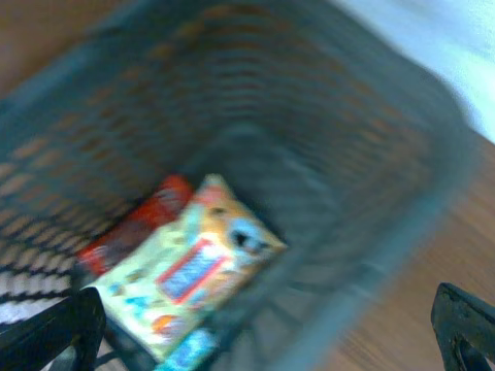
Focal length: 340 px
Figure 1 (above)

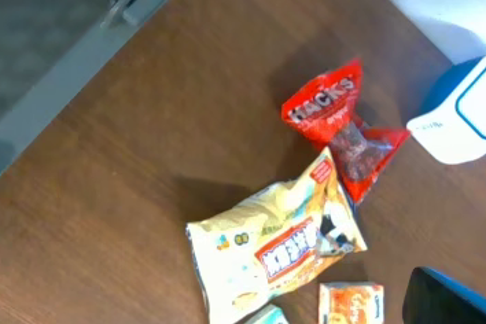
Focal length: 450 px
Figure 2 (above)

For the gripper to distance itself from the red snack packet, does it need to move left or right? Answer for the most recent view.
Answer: Left.
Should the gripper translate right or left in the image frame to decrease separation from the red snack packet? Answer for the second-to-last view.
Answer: Left.
